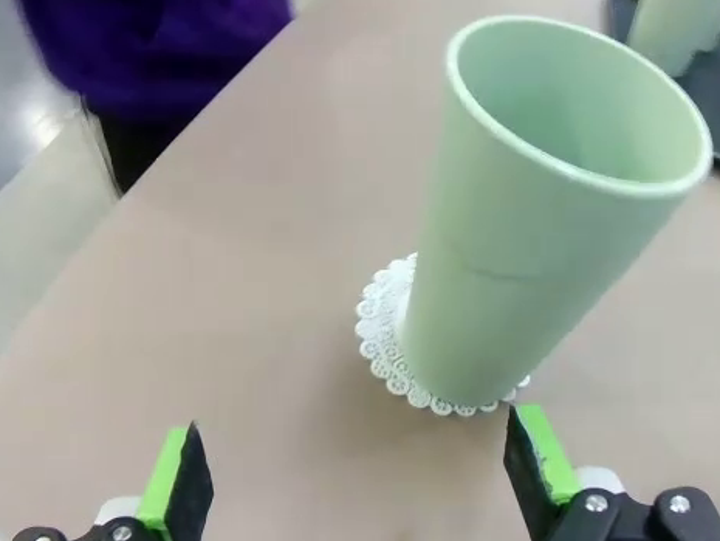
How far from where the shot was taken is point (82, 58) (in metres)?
0.528

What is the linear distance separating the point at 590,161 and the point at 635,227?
0.072m

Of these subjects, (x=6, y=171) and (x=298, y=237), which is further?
(x=6, y=171)

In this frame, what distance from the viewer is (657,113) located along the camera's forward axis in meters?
0.172

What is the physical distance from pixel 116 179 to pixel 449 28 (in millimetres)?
511

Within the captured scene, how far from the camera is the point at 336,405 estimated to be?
25.8cm

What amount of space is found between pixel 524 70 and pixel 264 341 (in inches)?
6.84

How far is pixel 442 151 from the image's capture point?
17.1cm

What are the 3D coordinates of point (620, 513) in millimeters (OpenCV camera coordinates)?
(53, 50, 99)

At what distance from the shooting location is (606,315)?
0.996ft

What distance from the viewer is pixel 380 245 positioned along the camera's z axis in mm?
317

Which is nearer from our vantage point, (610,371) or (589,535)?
(589,535)

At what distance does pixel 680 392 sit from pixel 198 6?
564mm

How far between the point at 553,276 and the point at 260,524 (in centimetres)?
15.8

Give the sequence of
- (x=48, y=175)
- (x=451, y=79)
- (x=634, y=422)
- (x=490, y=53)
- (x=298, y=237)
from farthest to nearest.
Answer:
1. (x=48, y=175)
2. (x=298, y=237)
3. (x=634, y=422)
4. (x=490, y=53)
5. (x=451, y=79)

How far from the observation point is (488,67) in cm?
18.3

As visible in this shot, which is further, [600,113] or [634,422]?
[634,422]

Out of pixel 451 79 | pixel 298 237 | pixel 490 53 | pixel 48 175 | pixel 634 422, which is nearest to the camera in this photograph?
pixel 451 79

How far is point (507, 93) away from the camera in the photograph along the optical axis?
0.646ft

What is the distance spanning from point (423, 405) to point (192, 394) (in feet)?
0.358

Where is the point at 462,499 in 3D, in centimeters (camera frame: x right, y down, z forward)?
(4.6, 10.4, 23.7)

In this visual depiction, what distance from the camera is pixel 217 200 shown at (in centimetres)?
32.3

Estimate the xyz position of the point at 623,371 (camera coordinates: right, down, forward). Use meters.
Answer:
(0.145, 0.057, 0.283)
